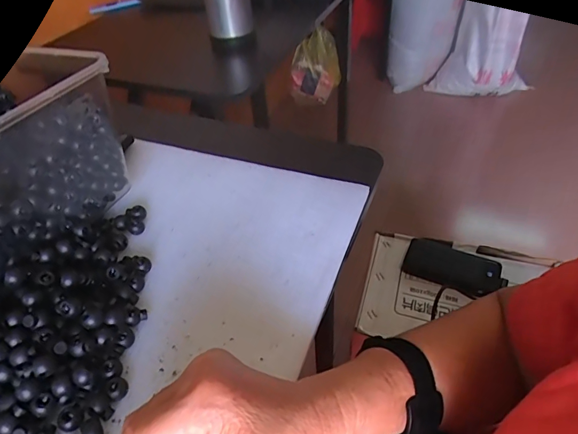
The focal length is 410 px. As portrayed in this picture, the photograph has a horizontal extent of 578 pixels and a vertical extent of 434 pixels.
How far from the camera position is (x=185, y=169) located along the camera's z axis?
1.547ft

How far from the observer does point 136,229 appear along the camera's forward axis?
40.5cm

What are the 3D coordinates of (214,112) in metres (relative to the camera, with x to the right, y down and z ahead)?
(-0.120, -0.168, 0.662)

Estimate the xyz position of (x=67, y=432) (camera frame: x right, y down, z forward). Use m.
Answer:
(-0.148, 0.144, 0.276)

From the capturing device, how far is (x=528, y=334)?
0.309 m

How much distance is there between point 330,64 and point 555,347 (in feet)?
3.557

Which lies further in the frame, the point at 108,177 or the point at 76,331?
the point at 108,177

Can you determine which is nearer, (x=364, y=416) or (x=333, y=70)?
(x=364, y=416)

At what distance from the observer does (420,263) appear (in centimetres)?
72.7

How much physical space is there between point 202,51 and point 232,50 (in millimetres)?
84

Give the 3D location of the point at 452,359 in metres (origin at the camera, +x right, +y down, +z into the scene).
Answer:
(0.124, 0.108, 0.313)

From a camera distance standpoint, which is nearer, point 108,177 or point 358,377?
point 358,377

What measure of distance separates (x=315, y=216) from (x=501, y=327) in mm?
190

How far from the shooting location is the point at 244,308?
34.2 cm

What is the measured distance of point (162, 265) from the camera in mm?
379

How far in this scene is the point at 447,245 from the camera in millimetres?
747

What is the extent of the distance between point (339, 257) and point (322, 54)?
958 mm

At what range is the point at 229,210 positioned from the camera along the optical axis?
1.425 ft

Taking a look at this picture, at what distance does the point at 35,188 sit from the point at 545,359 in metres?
0.407

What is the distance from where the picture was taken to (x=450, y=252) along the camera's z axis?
0.733 meters

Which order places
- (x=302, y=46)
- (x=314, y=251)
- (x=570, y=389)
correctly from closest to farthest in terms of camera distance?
1. (x=570, y=389)
2. (x=314, y=251)
3. (x=302, y=46)

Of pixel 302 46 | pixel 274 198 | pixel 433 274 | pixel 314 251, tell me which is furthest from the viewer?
pixel 302 46

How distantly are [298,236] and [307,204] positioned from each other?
0.135 ft
